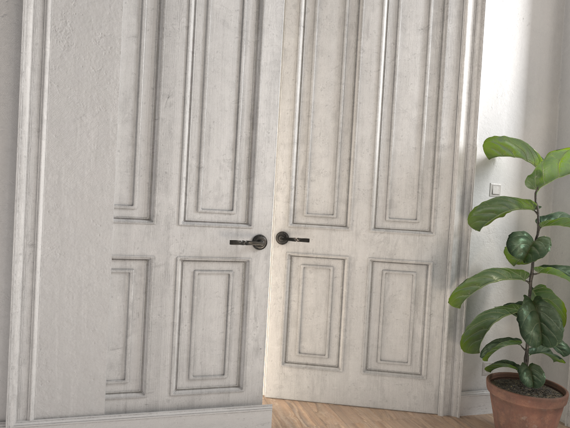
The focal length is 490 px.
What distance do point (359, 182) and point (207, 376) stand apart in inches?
54.6

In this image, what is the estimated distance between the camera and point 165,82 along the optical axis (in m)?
2.41

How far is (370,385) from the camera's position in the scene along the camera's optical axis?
2.96 metres

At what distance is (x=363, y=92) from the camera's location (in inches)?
115

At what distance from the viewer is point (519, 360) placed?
306 centimetres

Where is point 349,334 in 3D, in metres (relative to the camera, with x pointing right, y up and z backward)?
(0.39, -0.70, -2.97)

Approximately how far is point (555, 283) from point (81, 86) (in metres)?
2.88

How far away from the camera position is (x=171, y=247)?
2.44 metres

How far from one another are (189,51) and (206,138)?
43cm

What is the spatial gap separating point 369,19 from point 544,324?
1.93 metres

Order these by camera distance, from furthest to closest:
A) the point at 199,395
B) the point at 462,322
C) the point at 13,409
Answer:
the point at 462,322 → the point at 199,395 → the point at 13,409

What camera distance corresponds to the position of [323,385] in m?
2.99

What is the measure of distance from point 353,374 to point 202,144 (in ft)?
5.31

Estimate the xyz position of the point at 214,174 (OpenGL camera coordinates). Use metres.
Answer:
(-0.36, 0.22, -2.51)

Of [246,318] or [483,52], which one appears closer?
[246,318]

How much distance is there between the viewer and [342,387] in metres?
2.98

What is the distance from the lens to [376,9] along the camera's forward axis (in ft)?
9.56

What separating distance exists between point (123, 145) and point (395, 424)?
2079 millimetres

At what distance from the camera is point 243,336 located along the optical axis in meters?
2.58

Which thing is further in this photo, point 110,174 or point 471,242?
point 471,242

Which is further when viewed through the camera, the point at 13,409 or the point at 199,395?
the point at 199,395

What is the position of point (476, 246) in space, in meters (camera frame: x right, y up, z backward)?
(1.14, -0.17, -2.94)

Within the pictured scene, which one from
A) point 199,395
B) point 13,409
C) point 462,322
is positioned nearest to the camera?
point 13,409
